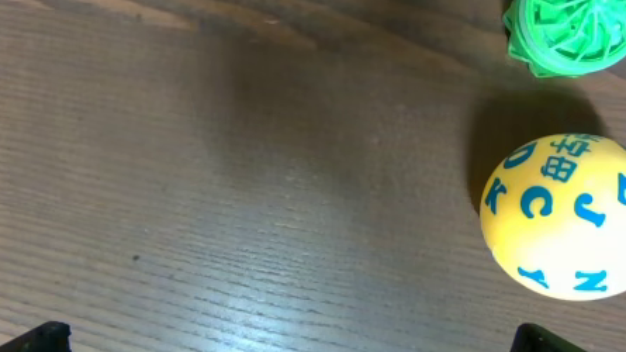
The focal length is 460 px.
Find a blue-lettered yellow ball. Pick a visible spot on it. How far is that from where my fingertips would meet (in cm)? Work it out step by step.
Where the fingertips would meet: pixel (278, 348), depth ≈ 9.5 cm
Blue-lettered yellow ball: pixel (576, 200), depth ≈ 15.7 cm
Ahead = object depth - fingertip depth = 15.7 - 9.5 = 6.2 cm
Right of the fingertips ≈ 10.2 cm
Down from the fingertips ≈ -2.9 cm
Distance = √(ahead² + right² + down²) = √(6.2² + 10.2² + (-2.9)²) = 12.3 cm
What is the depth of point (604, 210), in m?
0.154
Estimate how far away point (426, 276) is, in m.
0.222
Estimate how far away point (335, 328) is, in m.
0.226
